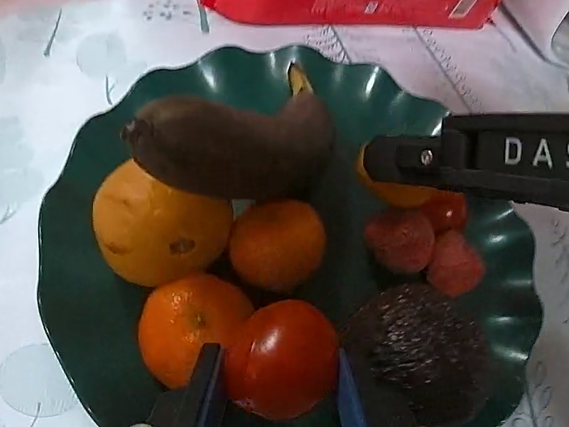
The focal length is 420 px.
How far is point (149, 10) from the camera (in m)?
0.271
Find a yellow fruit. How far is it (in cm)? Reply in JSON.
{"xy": [159, 229], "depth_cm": 14.3}
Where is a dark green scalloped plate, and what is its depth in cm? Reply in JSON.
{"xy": [377, 103], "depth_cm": 23.2}
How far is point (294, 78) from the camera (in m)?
0.223
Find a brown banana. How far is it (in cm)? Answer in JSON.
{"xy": [229, 148], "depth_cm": 12.4}
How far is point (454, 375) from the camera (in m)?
0.128
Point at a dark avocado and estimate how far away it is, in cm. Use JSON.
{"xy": [421, 351], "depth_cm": 12.8}
